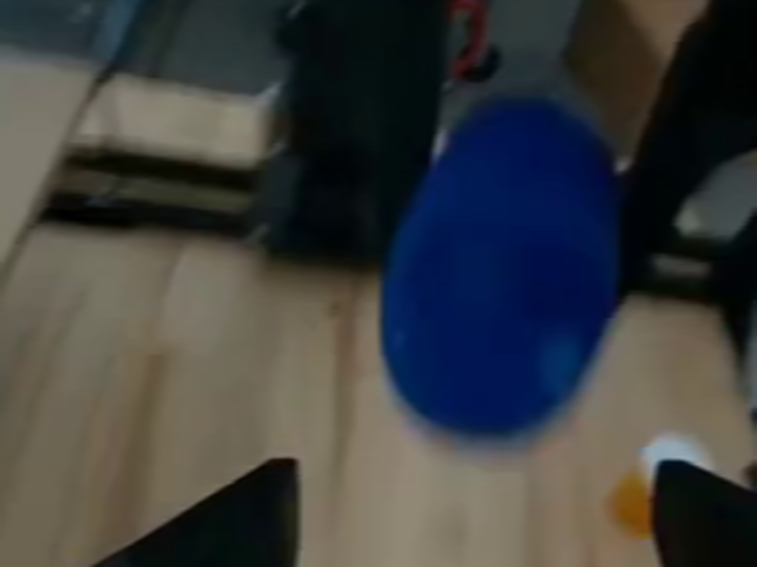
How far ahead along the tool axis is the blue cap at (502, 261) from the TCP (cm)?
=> 3.3
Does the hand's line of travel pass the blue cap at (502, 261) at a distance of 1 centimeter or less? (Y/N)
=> N
